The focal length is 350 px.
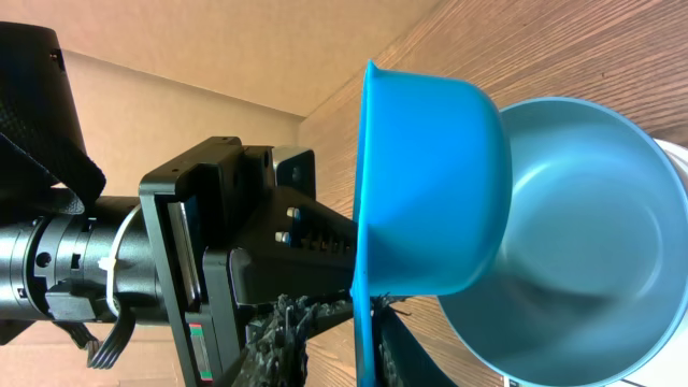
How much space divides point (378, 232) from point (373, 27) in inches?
20.69

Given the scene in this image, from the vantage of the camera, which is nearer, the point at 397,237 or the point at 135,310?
the point at 397,237

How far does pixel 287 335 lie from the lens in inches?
2.81

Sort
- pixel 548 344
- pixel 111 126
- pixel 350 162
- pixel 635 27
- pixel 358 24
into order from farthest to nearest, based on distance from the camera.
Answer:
pixel 111 126, pixel 350 162, pixel 358 24, pixel 635 27, pixel 548 344

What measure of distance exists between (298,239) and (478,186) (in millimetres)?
75

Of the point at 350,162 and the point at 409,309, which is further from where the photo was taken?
the point at 350,162

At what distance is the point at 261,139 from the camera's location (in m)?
0.89

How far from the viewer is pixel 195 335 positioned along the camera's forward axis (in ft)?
0.41

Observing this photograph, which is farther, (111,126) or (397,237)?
(111,126)

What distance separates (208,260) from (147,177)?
0.03 m

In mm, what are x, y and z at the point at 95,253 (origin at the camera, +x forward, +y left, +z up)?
(131, 93, -23)

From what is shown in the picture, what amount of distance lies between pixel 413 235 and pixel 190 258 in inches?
2.96

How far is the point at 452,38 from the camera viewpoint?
0.44 meters

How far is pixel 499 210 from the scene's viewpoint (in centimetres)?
9.9

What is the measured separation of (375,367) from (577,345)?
0.21 metres

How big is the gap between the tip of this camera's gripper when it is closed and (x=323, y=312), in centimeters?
3.9

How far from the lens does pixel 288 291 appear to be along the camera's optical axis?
121mm

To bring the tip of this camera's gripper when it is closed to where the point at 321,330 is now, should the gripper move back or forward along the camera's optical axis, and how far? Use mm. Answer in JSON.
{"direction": "forward", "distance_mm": 39}

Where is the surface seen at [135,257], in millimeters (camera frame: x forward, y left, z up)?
(128, 76, -24)

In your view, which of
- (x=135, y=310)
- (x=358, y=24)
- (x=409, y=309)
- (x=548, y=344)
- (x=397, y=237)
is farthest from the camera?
(x=358, y=24)

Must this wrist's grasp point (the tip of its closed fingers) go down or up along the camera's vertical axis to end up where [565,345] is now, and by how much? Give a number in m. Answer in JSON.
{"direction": "down", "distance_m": 0.064}

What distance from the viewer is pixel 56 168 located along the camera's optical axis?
0.14 metres

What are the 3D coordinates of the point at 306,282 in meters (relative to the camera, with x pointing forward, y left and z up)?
(0.123, 0.012, -0.032)

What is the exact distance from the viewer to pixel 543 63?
1.051 ft

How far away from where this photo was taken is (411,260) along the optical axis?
0.10 meters

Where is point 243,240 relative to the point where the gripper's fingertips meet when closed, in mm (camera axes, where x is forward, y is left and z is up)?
(29, 34, 18)

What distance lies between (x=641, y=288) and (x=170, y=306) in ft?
0.83
